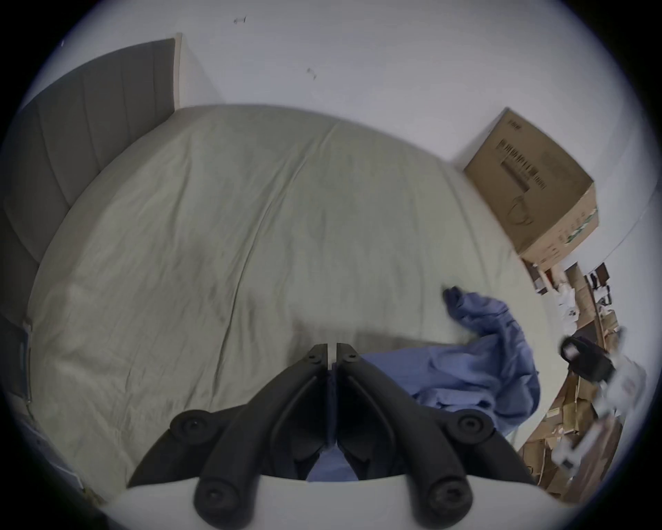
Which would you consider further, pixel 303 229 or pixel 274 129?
pixel 274 129

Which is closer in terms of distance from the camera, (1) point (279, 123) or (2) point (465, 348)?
(2) point (465, 348)

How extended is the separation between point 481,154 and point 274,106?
1.055 meters

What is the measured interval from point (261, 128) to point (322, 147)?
0.630 feet

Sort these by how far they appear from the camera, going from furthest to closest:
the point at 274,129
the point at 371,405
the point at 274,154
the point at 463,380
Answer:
1. the point at 274,129
2. the point at 274,154
3. the point at 463,380
4. the point at 371,405

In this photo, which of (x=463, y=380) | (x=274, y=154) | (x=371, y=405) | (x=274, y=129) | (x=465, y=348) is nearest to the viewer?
(x=371, y=405)

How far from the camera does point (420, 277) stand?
0.310 metres

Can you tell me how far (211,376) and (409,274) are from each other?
31.0 centimetres

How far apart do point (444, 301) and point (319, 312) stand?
0.729 feet

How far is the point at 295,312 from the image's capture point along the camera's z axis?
0.223 m

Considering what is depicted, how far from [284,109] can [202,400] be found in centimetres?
88.3

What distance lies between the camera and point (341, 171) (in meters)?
0.412

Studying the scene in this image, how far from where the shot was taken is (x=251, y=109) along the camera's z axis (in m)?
0.541

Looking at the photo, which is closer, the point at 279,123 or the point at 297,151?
the point at 297,151

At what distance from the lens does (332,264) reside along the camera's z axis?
0.895 feet

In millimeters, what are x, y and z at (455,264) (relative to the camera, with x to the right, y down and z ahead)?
(263, -3, 363)

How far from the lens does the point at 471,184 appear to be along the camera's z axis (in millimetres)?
780

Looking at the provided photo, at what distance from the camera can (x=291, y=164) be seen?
0.377 metres

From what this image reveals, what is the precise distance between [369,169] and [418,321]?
1.255 feet

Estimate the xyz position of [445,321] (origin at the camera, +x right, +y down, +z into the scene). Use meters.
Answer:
(0.186, 0.091, 0.278)

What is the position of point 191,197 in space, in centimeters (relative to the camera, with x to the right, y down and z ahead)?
(-23.5, -11.6, 26.3)

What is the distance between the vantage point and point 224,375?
0.163 meters

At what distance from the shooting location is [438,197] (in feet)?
1.667
